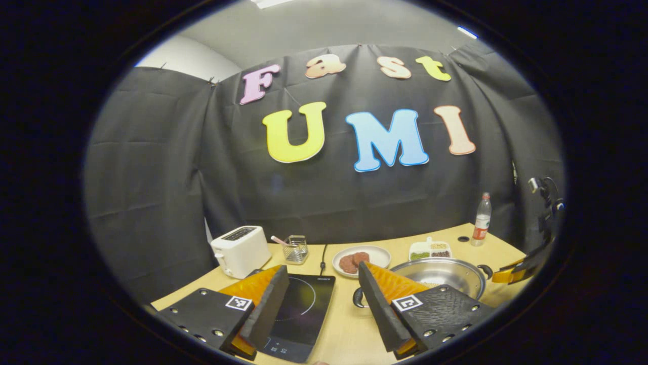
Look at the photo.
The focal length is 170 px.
| range to the toaster at [239, 250] | 46.6 cm |
| range to pixel [258, 164] | 82.6 cm |
| range to the pot at [441, 272] | 29.8 cm |
| range to the divided dish at [430, 249] | 46.5 cm |
